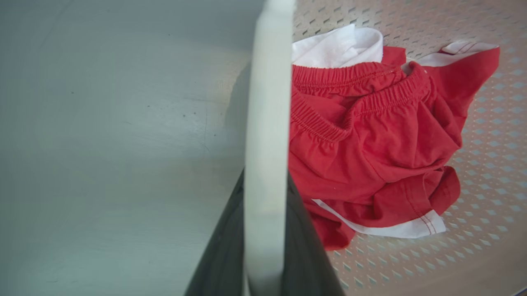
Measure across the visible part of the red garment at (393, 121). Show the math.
True size ≈ 17.7 cm
Edge pixels: (392, 225), (394, 47)
Size in pixels = sqrt((394 - 392)^2 + (225 - 47)^2) = 178 px
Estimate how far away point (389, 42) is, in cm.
18.4
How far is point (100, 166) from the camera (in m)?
0.183
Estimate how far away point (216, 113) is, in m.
0.202
